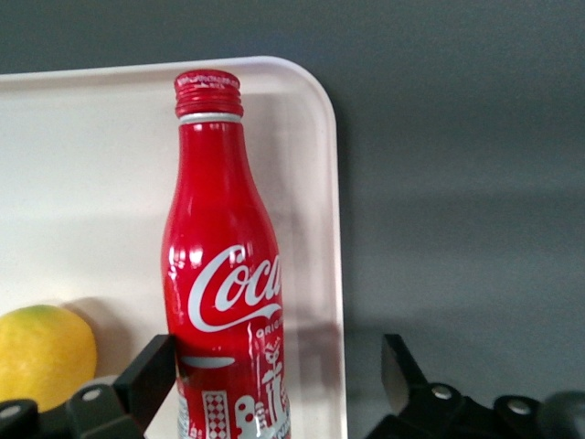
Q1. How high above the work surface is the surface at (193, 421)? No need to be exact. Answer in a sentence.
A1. Measured up from the work surface, the surface at (193, 421) is at 0.05 metres.

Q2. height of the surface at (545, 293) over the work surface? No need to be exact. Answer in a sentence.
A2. Relative to the work surface, the height of the surface at (545, 293) is 0.00 metres.

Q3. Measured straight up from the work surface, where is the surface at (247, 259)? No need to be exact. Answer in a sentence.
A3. Relative to the work surface, the height of the surface at (247, 259) is 0.05 metres.

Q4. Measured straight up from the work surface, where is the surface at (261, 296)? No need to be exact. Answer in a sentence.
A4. Relative to the work surface, the height of the surface at (261, 296) is 0.05 metres.

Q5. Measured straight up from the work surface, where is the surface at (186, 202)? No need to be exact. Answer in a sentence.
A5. The surface at (186, 202) is 0.05 metres above the work surface.

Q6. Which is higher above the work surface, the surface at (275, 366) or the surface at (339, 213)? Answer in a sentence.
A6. The one that's higher is the surface at (275, 366).

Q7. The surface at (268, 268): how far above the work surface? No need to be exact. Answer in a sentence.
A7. The surface at (268, 268) is 0.05 metres above the work surface.

